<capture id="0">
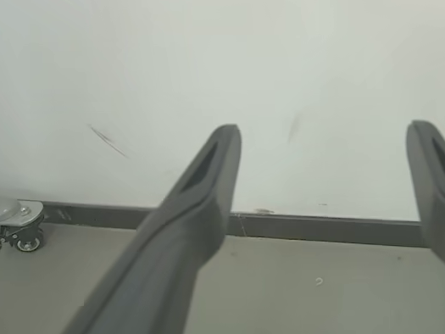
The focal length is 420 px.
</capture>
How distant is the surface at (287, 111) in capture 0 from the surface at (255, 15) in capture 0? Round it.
4 inches

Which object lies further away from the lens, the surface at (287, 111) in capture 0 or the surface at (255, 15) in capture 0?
the surface at (287, 111) in capture 0

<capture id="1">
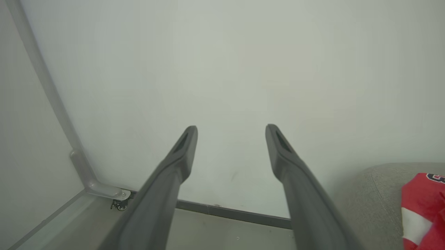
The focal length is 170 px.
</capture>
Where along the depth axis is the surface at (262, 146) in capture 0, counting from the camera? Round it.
19 inches

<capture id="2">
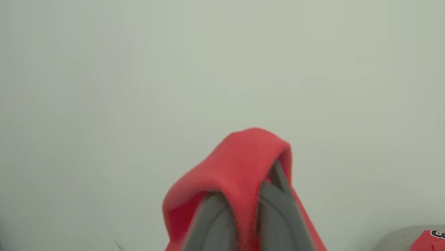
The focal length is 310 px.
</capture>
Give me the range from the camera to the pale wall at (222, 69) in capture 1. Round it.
15 inches

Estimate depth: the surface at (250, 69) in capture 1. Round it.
14 inches

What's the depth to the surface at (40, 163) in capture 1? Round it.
21 inches

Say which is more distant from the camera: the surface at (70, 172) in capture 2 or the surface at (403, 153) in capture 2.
the surface at (70, 172) in capture 2

